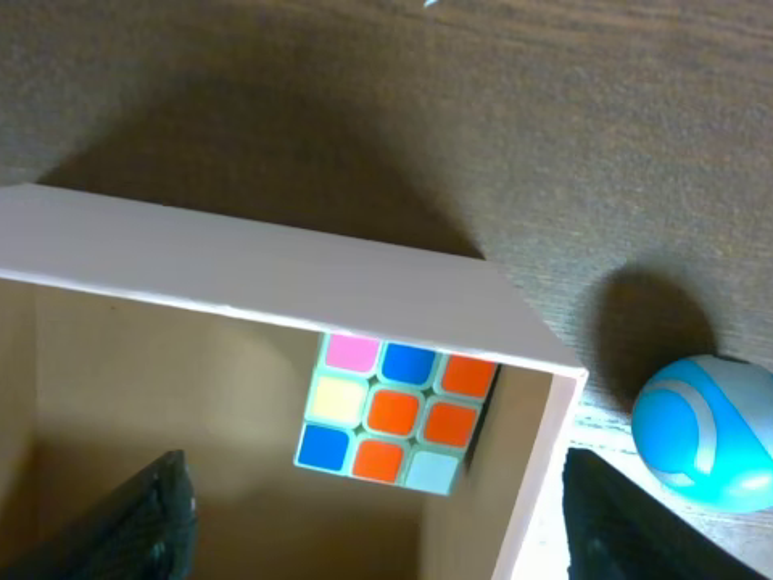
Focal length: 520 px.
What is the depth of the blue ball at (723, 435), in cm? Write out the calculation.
True size ~ 5.6 cm
Opposite edges: (691, 500), (758, 366)
Size in pixels = sqrt((758 - 691)**2 + (500 - 366)**2) = 150 px
Distance = focal length * true size / size in pixels = 520 * 5.6 / 150 = 19.4 cm
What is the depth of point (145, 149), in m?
0.202
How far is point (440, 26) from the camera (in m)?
0.190
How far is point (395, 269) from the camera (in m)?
0.167
